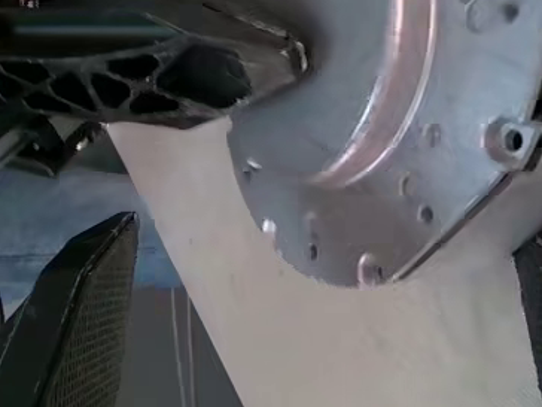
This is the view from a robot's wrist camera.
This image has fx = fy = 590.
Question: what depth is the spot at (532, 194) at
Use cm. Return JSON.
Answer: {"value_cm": 8.3}

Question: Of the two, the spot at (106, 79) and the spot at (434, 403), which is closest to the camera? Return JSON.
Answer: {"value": "spot at (106, 79)"}

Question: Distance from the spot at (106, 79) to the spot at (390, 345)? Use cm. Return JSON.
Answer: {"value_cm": 8.9}

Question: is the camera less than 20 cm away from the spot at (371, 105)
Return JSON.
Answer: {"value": true}

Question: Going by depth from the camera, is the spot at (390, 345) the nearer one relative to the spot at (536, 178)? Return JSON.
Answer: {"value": false}

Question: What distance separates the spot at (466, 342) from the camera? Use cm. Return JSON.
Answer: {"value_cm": 12.3}

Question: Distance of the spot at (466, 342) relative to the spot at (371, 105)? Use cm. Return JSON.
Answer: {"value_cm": 6.1}

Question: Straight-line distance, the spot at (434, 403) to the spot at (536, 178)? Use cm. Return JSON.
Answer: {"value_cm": 6.9}

